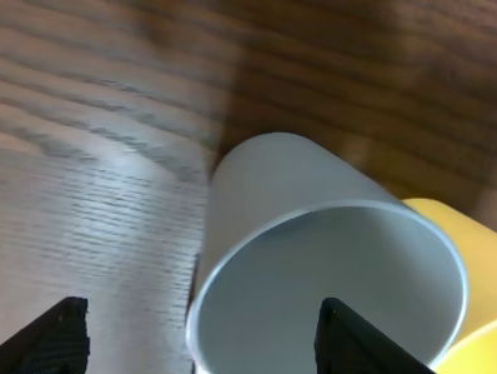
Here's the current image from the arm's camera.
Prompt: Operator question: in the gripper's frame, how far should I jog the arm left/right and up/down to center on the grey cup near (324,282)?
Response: right 52 mm, down 37 mm

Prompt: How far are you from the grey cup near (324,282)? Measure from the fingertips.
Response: about 86 mm

